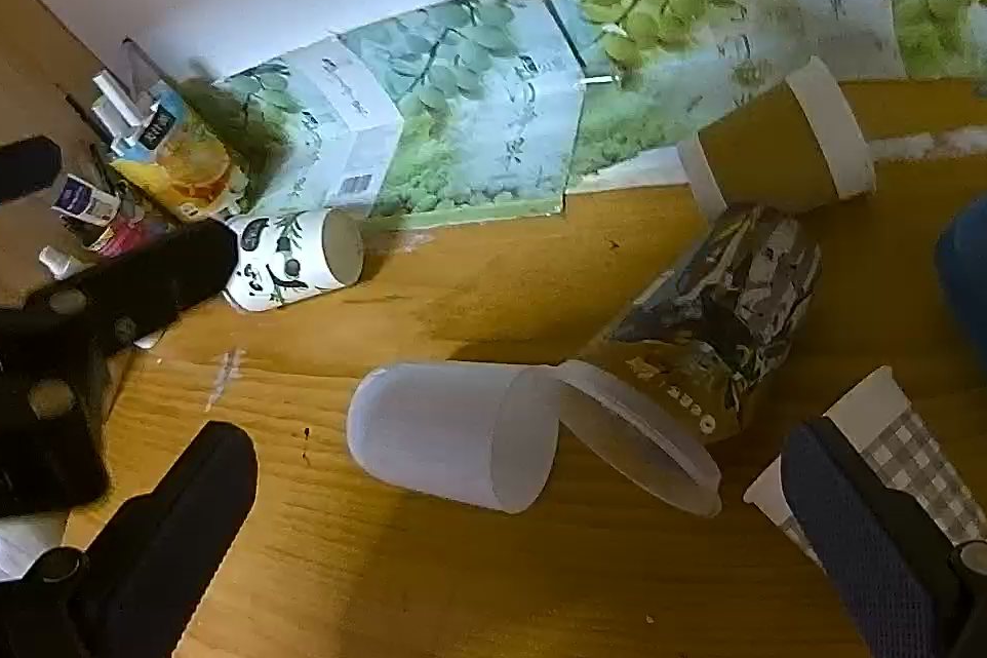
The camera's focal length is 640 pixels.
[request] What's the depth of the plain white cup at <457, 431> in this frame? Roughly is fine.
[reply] 26 cm
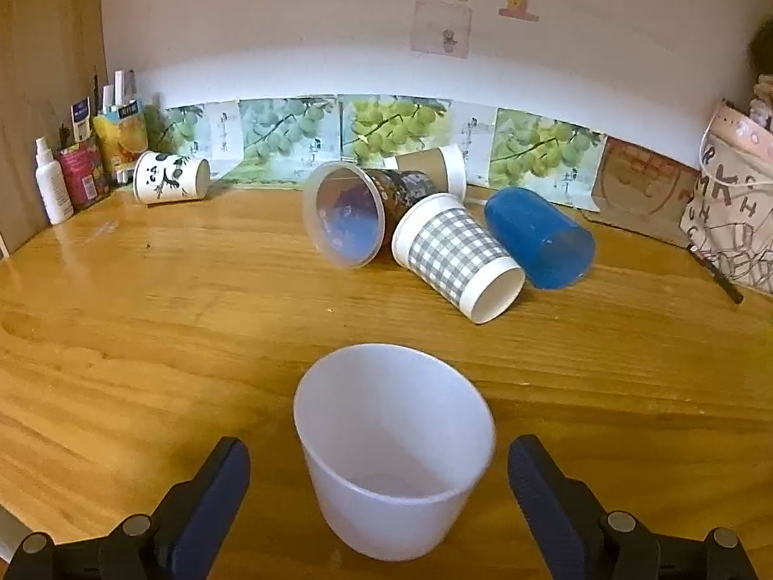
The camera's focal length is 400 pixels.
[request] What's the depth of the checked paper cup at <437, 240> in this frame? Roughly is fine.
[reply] 28 cm
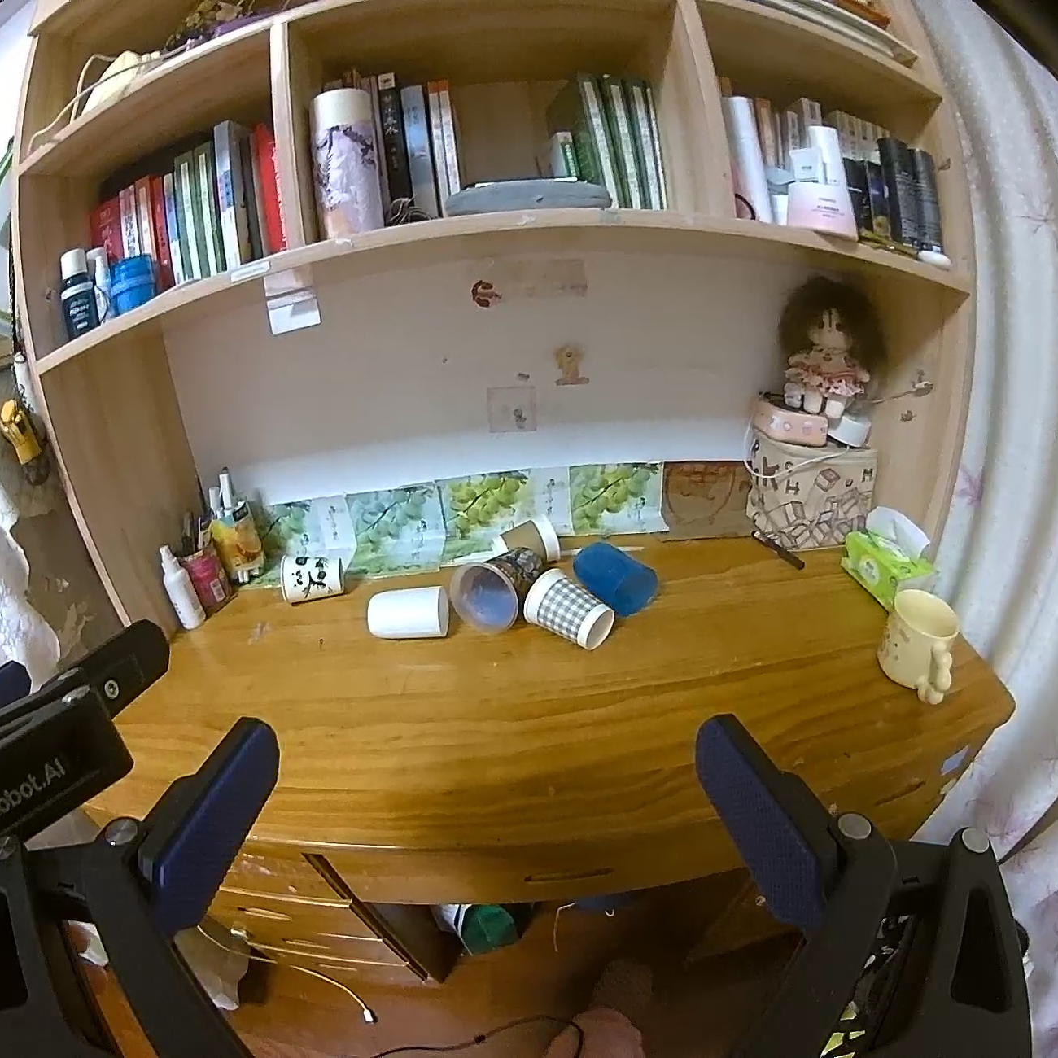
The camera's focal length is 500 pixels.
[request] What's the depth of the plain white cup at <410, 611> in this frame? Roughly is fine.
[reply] 58 cm
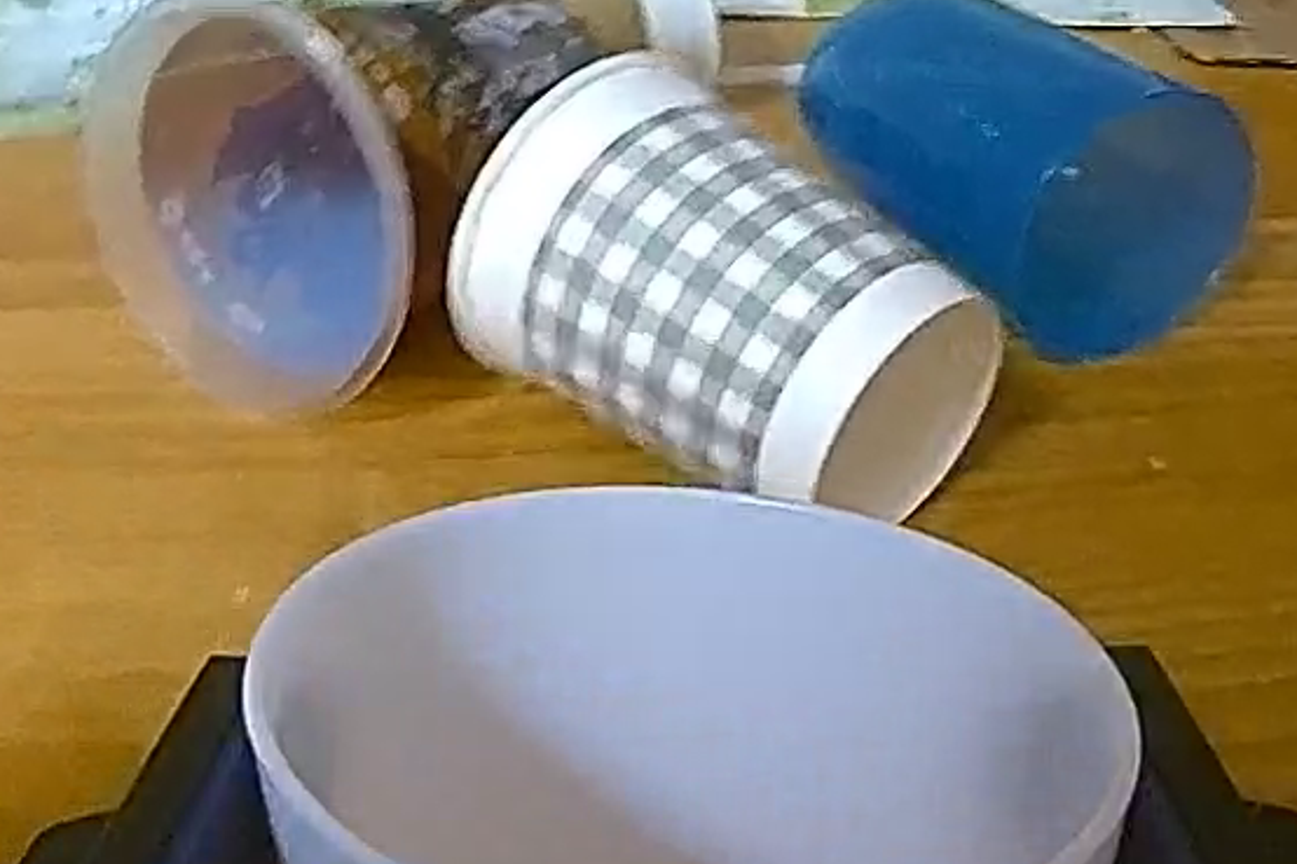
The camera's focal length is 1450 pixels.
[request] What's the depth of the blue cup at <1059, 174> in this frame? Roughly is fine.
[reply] 28 cm
